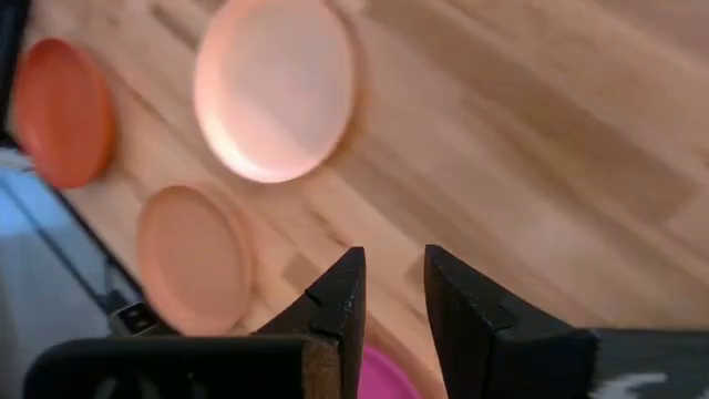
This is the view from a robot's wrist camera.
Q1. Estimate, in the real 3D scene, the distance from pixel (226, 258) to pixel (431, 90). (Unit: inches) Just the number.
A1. 11.7

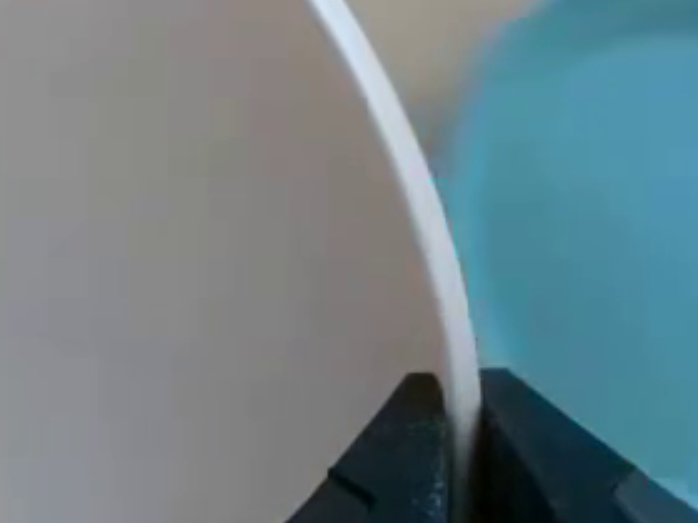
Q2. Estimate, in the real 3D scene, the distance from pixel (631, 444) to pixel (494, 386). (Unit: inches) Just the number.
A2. 7.1

